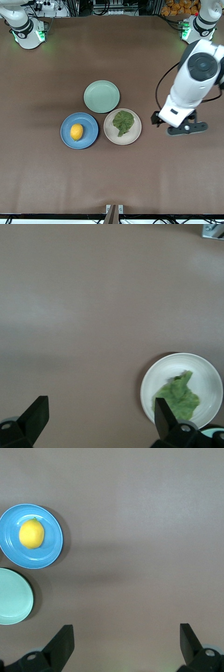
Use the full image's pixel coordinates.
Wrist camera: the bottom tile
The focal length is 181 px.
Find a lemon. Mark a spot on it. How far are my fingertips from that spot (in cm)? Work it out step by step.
Where the fingertips would meet: at (127, 626), depth: about 16.4 cm
Lemon: at (32, 533), depth: about 51.0 cm
Forward = object depth - fingertip depth = 51.0 - 16.4 = 34.6 cm
Right of the fingertips: about -29.3 cm
Down from the fingertips: about -13.7 cm
Total distance = sqrt(forward^2 + right^2 + down^2) = sqrt(34.6^2 + (-29.3)^2 + (-13.7)^2) = 47.4 cm
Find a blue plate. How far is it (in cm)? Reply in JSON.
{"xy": [51, 543], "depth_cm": 56.8}
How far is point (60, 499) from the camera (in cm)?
55.5
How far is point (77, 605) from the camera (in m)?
0.620
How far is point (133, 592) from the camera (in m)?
0.610
